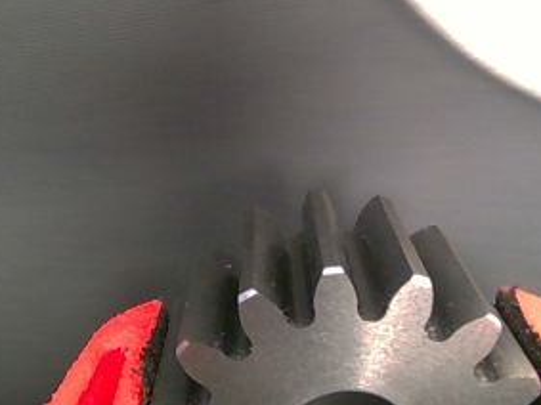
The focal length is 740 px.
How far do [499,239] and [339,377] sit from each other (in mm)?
54

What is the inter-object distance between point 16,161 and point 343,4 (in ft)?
0.174

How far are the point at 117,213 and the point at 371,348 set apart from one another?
0.052m

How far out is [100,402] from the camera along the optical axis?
0.260ft

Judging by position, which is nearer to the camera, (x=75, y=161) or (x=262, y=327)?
(x=262, y=327)

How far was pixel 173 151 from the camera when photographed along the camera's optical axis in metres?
0.109

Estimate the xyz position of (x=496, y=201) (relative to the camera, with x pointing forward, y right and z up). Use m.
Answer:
(0.116, 0.035, 0.000)

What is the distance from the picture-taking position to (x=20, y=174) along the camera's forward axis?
10.9 cm

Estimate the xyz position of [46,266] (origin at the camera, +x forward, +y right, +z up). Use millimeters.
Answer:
(114, -34, -10)

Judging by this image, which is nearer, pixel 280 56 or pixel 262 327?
pixel 262 327

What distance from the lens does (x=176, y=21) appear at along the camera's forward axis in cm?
10.3

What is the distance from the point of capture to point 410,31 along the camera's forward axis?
0.105m

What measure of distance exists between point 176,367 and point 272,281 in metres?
0.015

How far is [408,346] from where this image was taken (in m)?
0.074

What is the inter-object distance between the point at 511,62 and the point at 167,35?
0.050 metres

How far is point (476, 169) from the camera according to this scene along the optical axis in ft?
0.373

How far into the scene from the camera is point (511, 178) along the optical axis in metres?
0.115

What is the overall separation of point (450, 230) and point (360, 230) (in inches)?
1.16

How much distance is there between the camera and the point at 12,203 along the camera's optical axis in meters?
0.110

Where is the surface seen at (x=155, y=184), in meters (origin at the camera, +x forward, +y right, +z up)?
(0.111, -0.017, 0.003)

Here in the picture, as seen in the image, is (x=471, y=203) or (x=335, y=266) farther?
(x=471, y=203)
